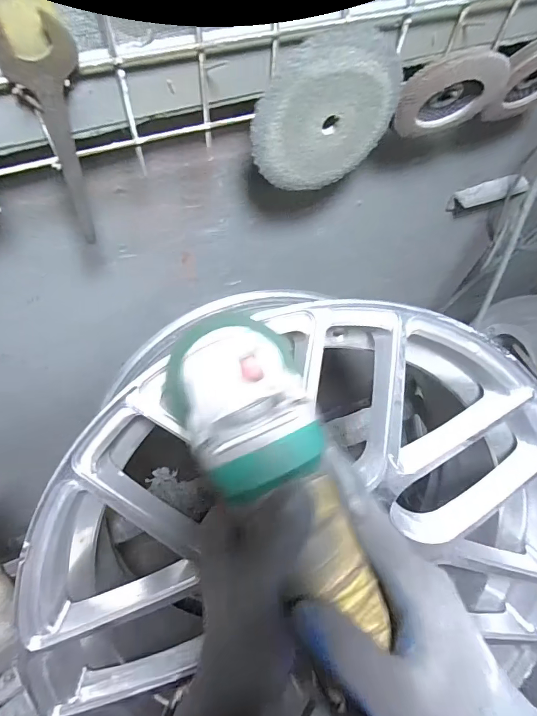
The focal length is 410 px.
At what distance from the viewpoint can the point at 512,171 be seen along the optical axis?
0.592 m

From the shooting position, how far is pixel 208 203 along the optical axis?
441 millimetres

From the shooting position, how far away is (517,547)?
18.30 inches

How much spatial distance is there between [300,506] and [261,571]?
0.040 meters

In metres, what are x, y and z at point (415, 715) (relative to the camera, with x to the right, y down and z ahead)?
(0.067, 0.162, 0.187)

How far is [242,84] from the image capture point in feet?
0.977

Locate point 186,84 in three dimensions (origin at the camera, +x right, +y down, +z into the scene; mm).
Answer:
(-56, -189, 286)

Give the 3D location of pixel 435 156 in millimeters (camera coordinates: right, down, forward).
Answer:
(212, -255, 523)

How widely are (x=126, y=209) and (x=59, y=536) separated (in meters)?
0.298

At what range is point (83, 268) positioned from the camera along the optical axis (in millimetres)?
451

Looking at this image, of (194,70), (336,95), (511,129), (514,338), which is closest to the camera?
(194,70)

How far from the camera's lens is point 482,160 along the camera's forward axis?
562 mm

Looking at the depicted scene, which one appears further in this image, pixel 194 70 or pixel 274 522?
pixel 194 70

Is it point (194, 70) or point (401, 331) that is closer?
point (194, 70)

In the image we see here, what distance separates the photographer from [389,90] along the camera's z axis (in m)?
0.336

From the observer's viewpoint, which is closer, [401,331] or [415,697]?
[415,697]

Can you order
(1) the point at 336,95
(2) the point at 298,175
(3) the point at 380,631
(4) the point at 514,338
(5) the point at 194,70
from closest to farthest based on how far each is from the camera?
1. (3) the point at 380,631
2. (5) the point at 194,70
3. (1) the point at 336,95
4. (2) the point at 298,175
5. (4) the point at 514,338

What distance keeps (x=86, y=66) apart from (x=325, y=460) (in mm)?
275

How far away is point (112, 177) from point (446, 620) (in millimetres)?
404

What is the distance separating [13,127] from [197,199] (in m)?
0.188

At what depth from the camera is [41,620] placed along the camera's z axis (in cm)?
33.1

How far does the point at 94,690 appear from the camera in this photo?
0.358 metres

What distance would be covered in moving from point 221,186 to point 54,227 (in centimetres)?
16.6
